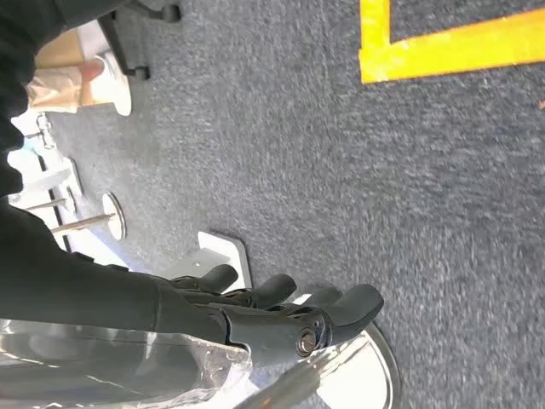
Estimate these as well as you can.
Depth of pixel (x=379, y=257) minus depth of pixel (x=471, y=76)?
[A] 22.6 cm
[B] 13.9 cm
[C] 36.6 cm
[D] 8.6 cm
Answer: A
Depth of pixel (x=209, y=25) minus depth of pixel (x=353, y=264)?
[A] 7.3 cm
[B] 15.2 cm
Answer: B
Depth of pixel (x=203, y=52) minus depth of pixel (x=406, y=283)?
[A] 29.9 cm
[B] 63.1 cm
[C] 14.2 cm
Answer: A
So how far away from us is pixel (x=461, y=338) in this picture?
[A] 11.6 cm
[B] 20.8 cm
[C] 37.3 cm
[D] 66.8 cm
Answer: D
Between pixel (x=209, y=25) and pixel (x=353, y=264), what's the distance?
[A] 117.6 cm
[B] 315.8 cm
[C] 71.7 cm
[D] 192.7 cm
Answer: C
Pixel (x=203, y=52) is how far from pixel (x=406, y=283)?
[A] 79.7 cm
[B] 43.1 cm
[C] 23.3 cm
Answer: A
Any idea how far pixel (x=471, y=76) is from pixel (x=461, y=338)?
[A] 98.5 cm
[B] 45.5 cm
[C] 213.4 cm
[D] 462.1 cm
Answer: B
